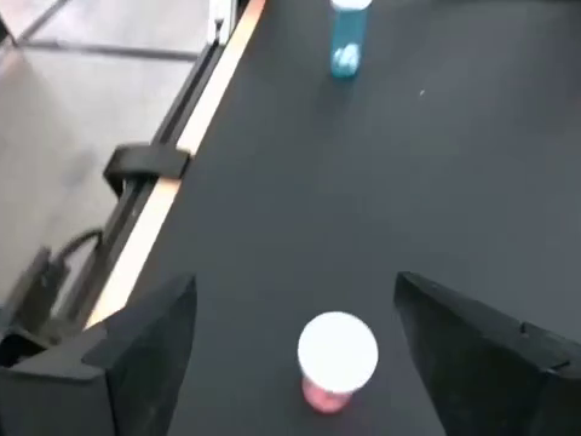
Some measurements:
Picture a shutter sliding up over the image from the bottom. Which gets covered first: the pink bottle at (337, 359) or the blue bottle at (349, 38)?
the pink bottle
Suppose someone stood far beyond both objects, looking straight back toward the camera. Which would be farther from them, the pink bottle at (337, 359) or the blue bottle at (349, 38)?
the pink bottle
